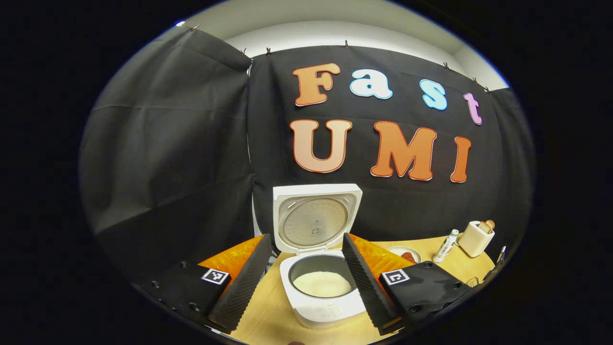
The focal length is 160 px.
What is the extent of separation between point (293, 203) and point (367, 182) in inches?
20.42

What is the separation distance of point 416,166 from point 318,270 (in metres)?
0.706

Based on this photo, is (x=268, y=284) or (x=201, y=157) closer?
(x=268, y=284)

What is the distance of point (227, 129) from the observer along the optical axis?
0.694 meters

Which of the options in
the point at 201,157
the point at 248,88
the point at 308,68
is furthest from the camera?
the point at 248,88

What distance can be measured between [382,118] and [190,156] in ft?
2.977

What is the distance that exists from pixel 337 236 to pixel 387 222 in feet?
1.507

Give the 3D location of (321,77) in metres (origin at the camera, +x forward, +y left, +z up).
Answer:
(0.700, -0.079, 0.617)

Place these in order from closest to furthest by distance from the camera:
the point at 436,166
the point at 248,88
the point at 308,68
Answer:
the point at 436,166 < the point at 308,68 < the point at 248,88

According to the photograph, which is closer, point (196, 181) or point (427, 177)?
point (196, 181)

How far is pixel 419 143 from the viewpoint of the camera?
62.1cm

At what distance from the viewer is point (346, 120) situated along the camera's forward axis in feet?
2.329

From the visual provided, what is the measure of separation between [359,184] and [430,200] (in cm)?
44.5

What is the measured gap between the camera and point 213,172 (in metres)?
0.624

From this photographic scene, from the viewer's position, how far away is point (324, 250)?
0.434 metres

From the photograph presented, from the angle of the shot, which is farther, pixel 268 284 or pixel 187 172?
pixel 187 172

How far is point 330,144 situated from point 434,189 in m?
0.652

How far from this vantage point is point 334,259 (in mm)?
406

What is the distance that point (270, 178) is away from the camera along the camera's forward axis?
0.902 m

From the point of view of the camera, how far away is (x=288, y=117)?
79.4 cm

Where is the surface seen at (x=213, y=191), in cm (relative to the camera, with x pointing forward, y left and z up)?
(62.6, 44.2, -9.4)

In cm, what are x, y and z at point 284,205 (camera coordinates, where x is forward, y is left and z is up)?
(32.5, 5.0, -7.8)

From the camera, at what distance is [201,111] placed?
20.11 inches
